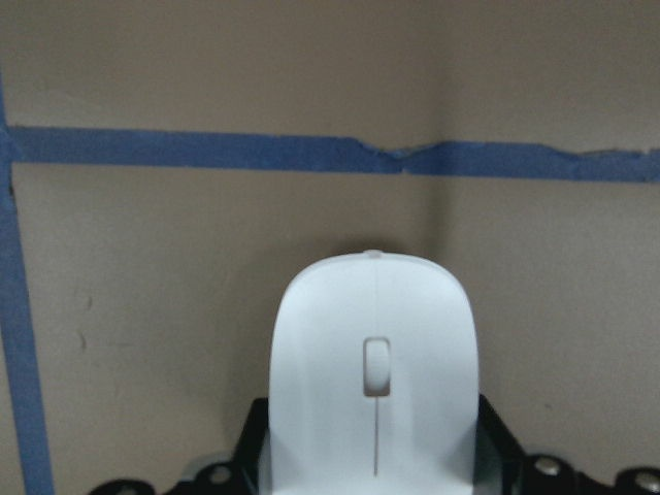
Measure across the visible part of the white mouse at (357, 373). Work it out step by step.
Physical size ≈ 5.8 cm
Edges: (270, 373), (477, 373)
Size in the image = 477 - 270 = 207 px
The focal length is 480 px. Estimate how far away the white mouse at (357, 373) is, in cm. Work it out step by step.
Distance = focal length · physical size / size in the image = 480 · 5.8 / 207 = 13.4 cm
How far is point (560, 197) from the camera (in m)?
0.142
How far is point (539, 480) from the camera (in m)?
0.105
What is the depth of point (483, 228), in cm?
14.4
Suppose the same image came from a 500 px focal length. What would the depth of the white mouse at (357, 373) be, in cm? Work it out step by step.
Distance = focal length · physical size / size in the image = 500 · 5.8 / 207 = 14.0 cm
